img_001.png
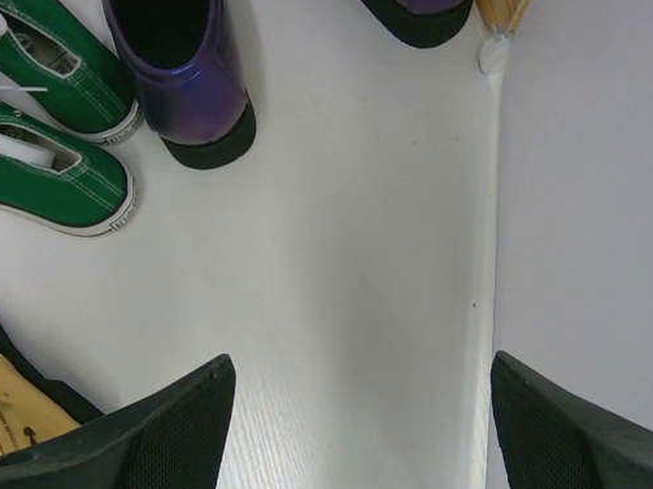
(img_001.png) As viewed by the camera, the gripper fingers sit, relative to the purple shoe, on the right.
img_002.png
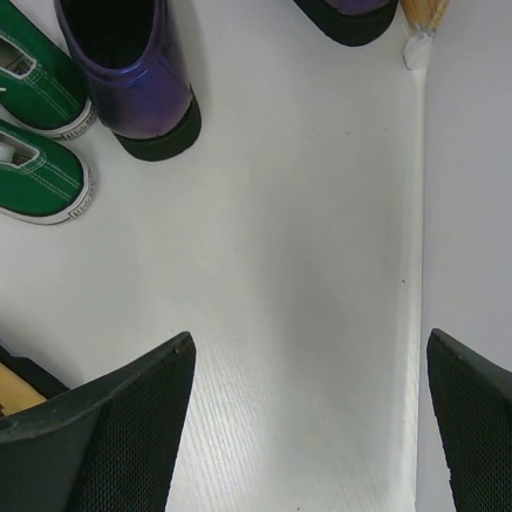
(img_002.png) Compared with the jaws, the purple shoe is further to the left in the image.
